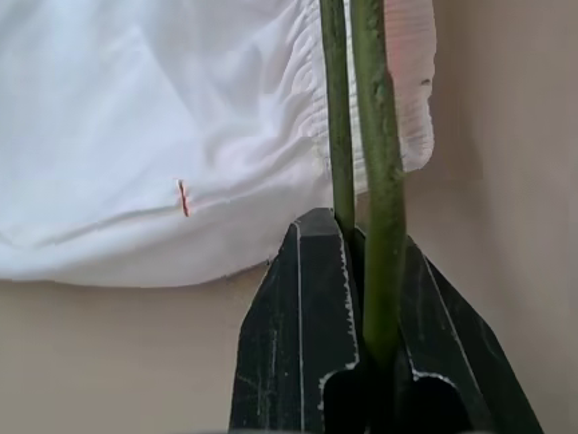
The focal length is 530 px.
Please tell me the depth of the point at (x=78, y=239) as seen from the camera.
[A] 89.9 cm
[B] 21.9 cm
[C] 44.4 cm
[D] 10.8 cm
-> B
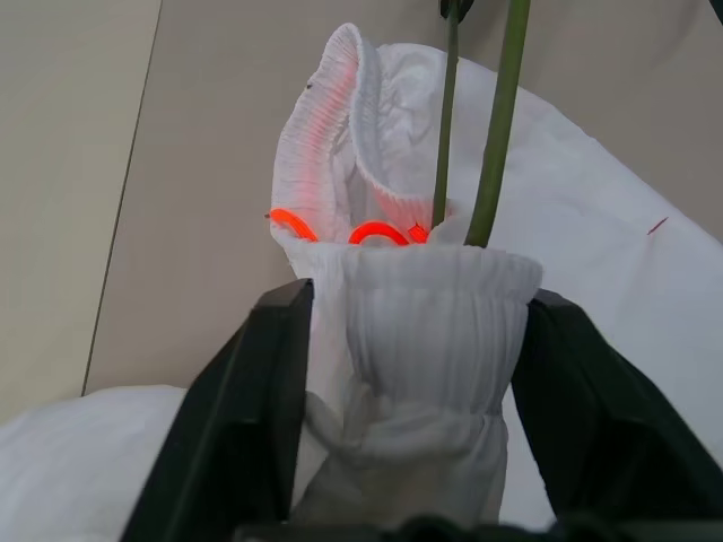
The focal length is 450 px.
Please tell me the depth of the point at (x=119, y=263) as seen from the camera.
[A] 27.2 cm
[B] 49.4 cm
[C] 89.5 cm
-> A
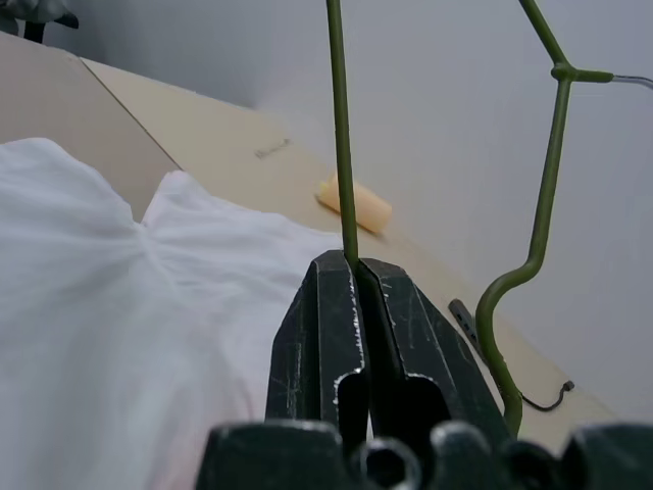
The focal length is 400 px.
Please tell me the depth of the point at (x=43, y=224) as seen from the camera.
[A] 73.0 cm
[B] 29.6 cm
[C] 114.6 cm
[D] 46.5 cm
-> B
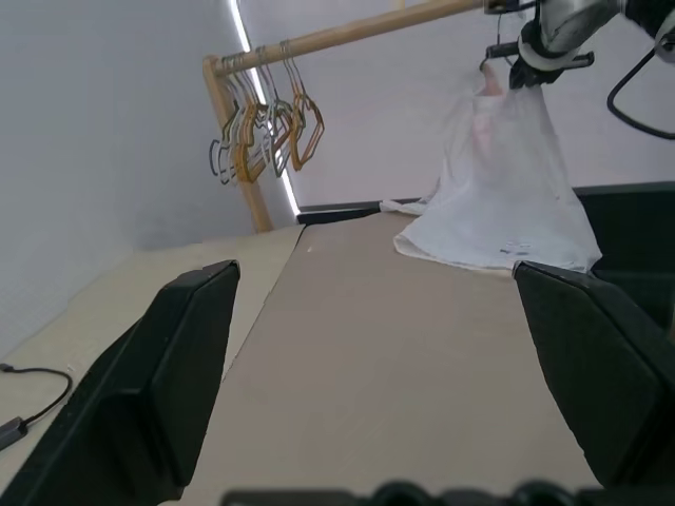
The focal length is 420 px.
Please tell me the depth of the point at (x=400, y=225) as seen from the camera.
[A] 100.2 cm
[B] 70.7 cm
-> B
